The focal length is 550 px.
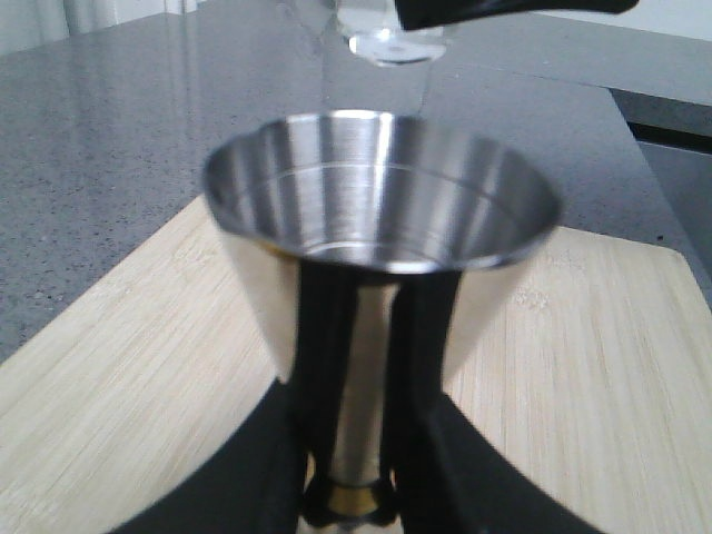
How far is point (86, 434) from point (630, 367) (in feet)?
0.683

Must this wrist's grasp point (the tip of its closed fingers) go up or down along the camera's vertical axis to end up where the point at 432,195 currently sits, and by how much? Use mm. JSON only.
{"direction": "up", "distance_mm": 41}

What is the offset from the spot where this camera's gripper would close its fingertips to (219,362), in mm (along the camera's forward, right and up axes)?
(93, -52, -12)

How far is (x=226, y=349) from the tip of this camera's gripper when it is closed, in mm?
112

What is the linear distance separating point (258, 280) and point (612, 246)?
302mm

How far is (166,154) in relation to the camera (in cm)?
40.2

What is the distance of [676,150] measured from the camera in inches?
29.21

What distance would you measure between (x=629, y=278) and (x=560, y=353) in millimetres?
85

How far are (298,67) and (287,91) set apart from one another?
0.099 m

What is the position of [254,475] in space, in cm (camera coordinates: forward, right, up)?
(7.3, -1.4, -3.1)

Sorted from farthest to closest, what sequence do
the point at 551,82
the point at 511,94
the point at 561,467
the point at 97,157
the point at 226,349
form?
the point at 551,82 → the point at 511,94 → the point at 97,157 → the point at 226,349 → the point at 561,467

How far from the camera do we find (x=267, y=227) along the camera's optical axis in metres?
0.088

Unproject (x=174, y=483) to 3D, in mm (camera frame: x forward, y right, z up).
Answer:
(70, -23, -30)

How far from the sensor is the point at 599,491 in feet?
0.588

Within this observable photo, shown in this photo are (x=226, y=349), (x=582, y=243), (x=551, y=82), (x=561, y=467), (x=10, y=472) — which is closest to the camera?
(x=10, y=472)

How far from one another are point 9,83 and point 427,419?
53.7 cm

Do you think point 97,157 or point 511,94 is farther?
point 511,94

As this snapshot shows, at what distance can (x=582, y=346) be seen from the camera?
0.786 feet

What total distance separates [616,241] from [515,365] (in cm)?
14.1

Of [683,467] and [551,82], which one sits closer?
[683,467]

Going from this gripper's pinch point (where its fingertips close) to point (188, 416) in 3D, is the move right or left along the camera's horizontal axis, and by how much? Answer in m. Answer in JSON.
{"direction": "left", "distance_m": 0.057}

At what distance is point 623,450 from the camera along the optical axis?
7.65 inches

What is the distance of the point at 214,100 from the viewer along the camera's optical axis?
0.510 meters

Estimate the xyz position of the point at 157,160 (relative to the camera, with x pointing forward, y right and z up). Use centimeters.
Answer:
(39.2, -14.2, 5.9)

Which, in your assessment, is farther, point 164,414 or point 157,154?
point 157,154

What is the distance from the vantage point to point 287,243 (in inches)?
3.65

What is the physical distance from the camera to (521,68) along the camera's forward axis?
755 mm
